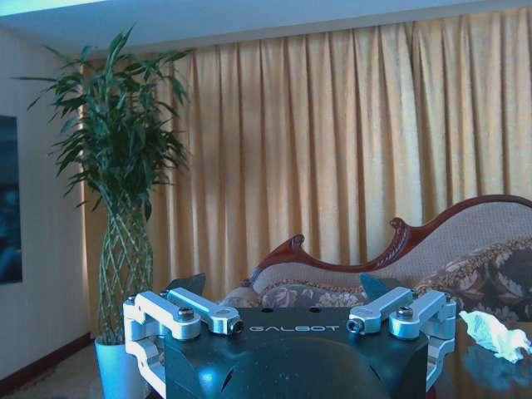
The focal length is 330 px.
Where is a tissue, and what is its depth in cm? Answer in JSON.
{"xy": [495, 332], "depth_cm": 53.1}
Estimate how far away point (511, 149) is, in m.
2.240
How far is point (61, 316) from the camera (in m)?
2.429
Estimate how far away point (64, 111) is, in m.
2.104
